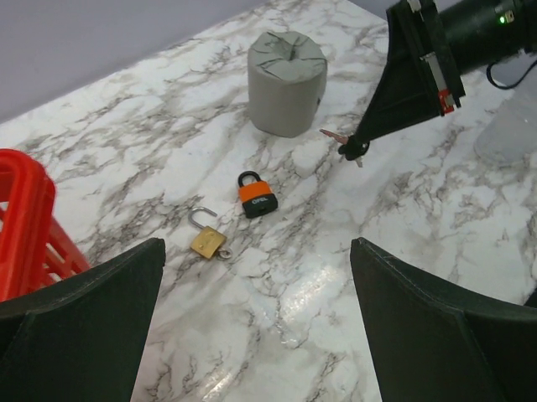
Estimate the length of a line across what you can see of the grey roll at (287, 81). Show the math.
Actual size ≈ 14.6 cm
Opposite edges: (287, 32), (287, 136)
Size in pixels = 136 - 32 = 104 px
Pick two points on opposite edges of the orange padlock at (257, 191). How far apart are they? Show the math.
Actual size ≈ 4.2 cm
Opposite edges: (240, 198), (269, 188)
Size in pixels = sqrt((269 - 240)^2 + (198 - 188)^2) = 31 px
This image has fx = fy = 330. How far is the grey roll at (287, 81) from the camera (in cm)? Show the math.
Depth = focal length * actual size / size in pixels = 330 * 14.6 / 104 = 46.3 cm
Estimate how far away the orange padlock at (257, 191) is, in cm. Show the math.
Depth = focal length * actual size / size in pixels = 330 * 4.2 / 31 = 44.7 cm
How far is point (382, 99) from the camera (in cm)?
30.4
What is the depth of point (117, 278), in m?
0.104
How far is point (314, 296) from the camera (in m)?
0.390
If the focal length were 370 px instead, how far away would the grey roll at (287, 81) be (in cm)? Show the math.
Depth = focal length * actual size / size in pixels = 370 * 14.6 / 104 = 51.9 cm
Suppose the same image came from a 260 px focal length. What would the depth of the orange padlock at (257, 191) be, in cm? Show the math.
Depth = focal length * actual size / size in pixels = 260 * 4.2 / 31 = 35.2 cm
